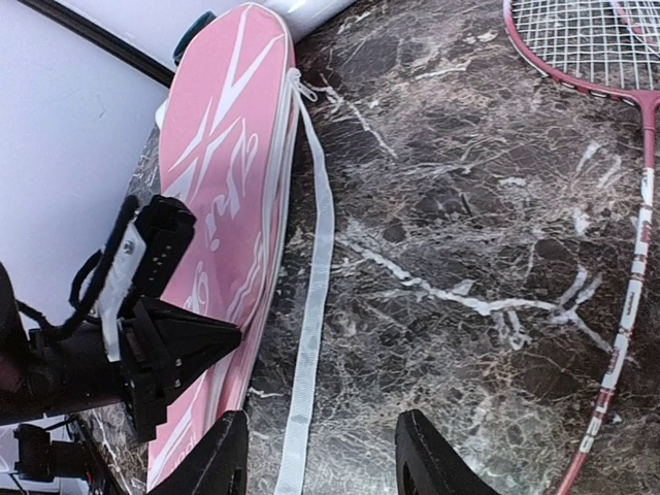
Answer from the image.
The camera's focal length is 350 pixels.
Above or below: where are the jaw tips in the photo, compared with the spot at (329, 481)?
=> above
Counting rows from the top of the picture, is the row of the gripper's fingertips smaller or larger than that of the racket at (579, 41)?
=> larger
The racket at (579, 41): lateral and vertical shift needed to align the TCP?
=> right by 176 mm and up by 142 mm
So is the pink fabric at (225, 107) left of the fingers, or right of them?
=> left
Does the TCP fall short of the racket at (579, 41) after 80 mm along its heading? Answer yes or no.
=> yes
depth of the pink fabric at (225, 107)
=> 340 mm
